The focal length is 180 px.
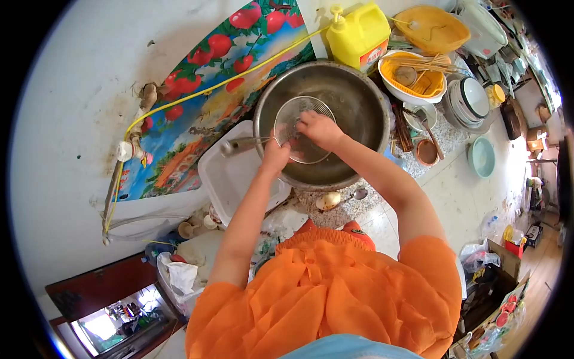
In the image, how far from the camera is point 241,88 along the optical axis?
49.9cm

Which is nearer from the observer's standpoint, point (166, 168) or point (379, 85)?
point (379, 85)

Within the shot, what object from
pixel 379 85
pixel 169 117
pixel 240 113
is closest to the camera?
pixel 169 117

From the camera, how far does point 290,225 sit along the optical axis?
141.0 cm

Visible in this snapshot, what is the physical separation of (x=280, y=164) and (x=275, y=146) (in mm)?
40

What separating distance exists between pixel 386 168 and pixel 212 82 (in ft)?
1.526

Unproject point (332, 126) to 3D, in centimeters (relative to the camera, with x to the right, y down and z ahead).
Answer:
(9.5, -12.8, 39.4)

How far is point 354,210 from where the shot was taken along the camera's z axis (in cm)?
60.1

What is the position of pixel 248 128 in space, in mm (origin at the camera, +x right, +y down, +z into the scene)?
(-156, -204, 652)

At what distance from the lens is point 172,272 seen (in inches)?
40.99

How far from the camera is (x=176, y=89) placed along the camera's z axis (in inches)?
13.52

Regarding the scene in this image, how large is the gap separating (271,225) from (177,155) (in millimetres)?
870

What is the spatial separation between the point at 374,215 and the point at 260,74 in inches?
45.59

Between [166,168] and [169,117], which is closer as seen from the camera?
[169,117]

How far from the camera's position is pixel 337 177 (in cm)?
54.8

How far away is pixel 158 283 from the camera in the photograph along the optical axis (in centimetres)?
213.5

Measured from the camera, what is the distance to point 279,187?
0.634m

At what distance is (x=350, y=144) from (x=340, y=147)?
2.5cm

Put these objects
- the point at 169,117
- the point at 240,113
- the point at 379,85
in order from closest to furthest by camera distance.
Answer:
the point at 169,117 → the point at 379,85 → the point at 240,113

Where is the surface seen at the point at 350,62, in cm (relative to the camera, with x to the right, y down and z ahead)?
(19.0, -38.2, 46.7)

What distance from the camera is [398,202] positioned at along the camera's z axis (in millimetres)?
295

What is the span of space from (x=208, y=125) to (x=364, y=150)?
517 mm
